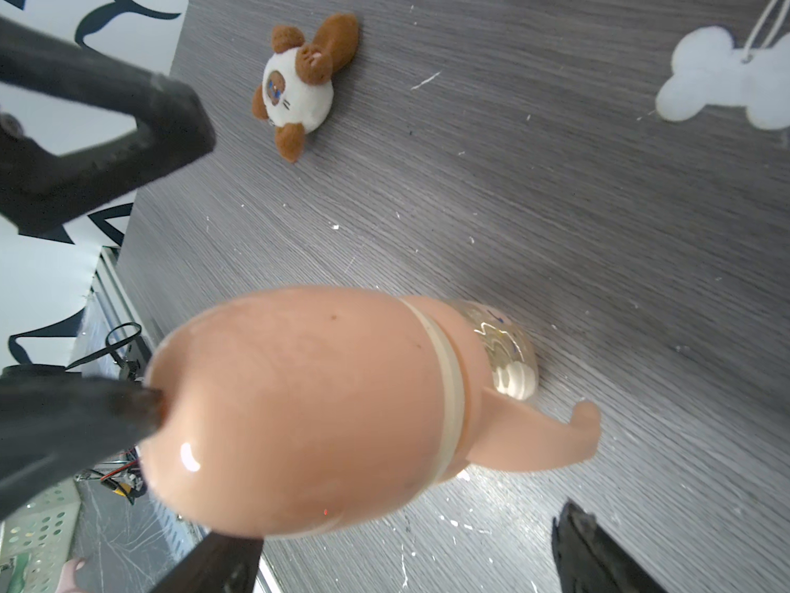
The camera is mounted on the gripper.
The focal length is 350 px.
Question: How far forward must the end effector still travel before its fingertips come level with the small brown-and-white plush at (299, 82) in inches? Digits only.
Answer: 9.7

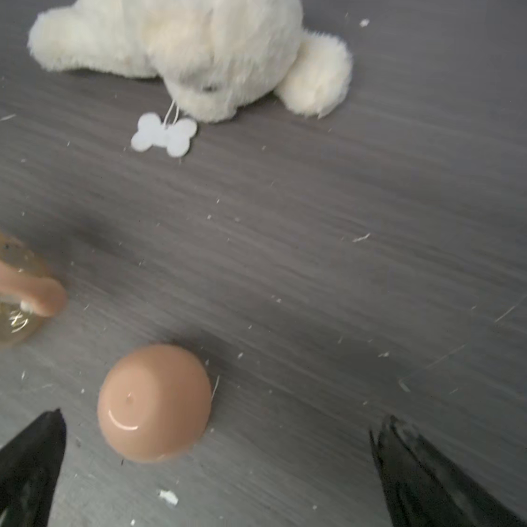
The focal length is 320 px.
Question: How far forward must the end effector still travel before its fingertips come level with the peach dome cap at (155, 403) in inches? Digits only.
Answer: 1.6

